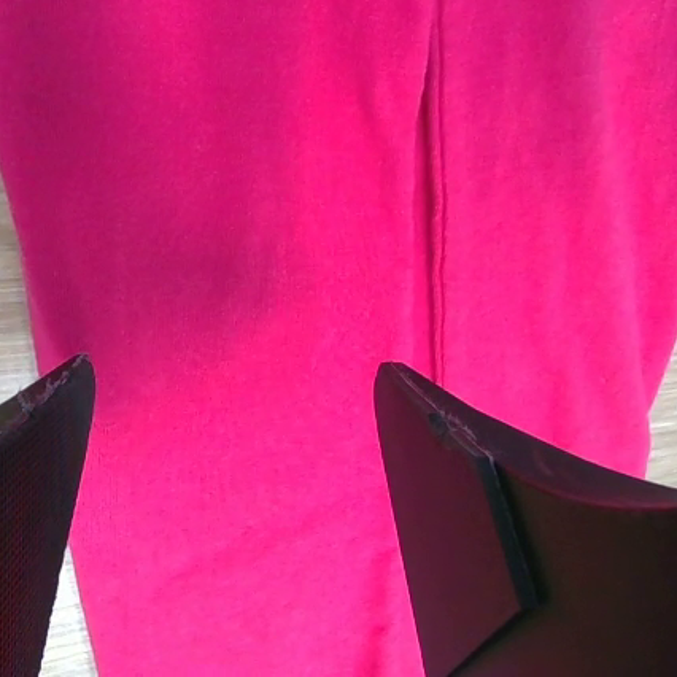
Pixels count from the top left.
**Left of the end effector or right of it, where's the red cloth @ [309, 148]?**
right

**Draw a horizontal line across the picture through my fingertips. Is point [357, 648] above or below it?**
below

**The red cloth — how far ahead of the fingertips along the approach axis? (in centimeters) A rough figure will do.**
6cm

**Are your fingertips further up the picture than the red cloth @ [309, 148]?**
no

